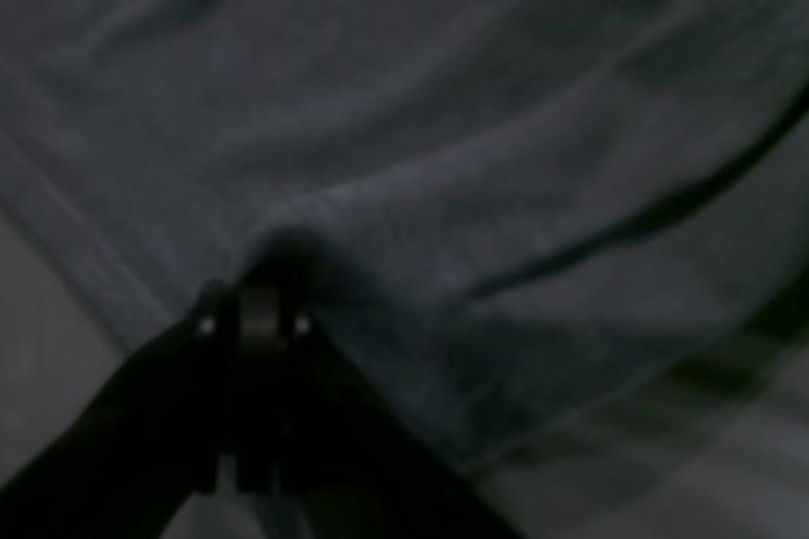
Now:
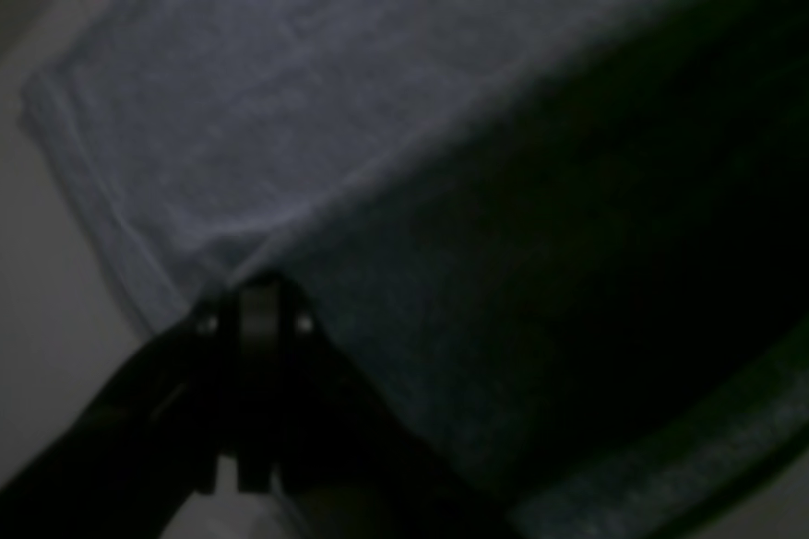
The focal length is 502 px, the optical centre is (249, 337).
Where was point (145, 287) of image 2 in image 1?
out of view
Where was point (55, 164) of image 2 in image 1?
out of view
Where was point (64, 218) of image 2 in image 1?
out of view
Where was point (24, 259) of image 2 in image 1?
out of view
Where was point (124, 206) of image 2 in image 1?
out of view
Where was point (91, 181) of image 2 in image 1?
out of view
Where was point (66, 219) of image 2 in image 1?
out of view
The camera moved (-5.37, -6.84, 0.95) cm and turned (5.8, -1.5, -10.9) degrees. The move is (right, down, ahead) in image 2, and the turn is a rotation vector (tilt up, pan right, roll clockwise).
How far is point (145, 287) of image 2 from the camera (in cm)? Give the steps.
Same point in image 1: out of view, so can't triangulate
Estimated depth ≈ 24.0 cm
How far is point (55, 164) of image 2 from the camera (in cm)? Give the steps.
Same point in image 1: out of view, so can't triangulate
Estimated depth ≈ 28.9 cm
